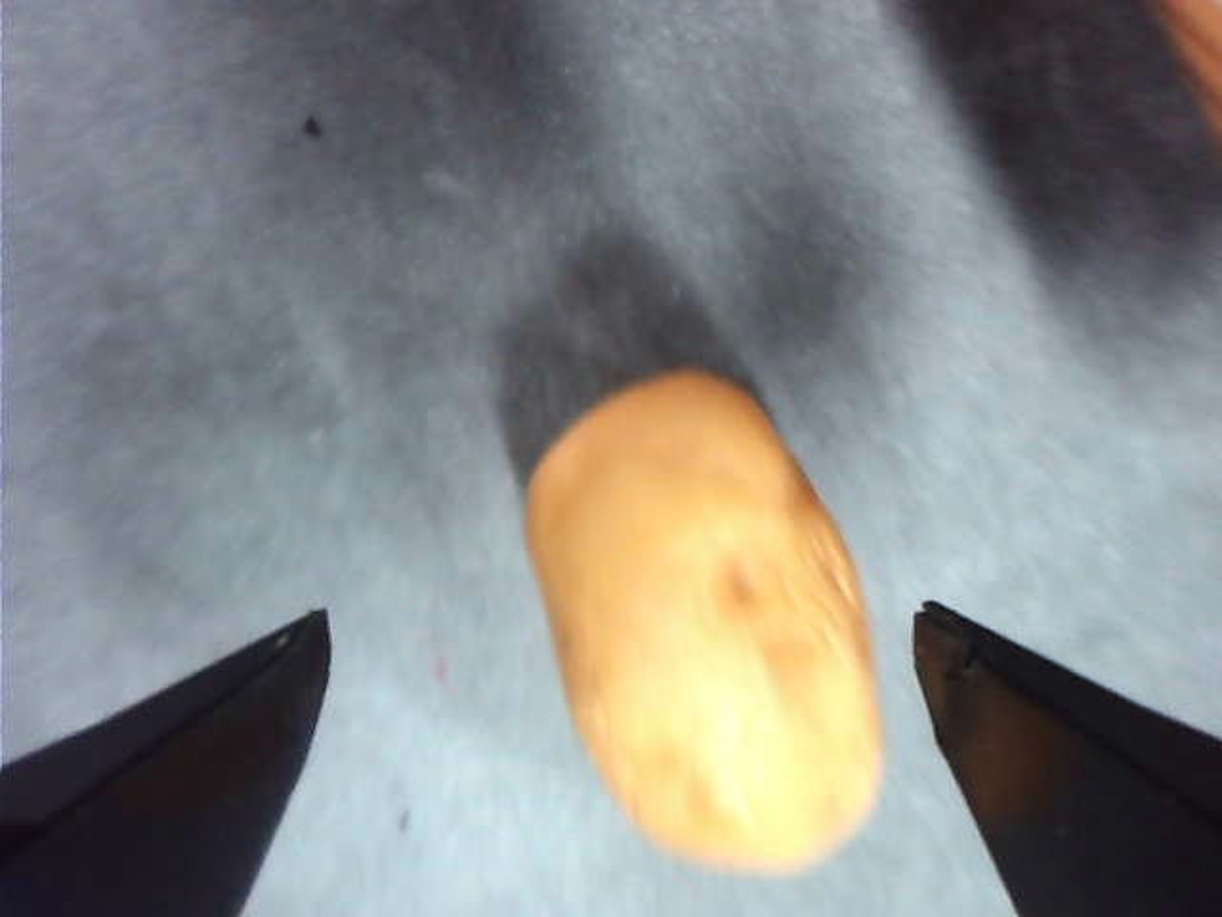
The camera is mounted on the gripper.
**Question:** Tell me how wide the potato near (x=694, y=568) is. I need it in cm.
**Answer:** Just about 5.2 cm.

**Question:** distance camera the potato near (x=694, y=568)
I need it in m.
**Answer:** It's 0.136 m away.

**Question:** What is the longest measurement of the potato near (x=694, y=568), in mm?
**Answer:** 83 mm or so.

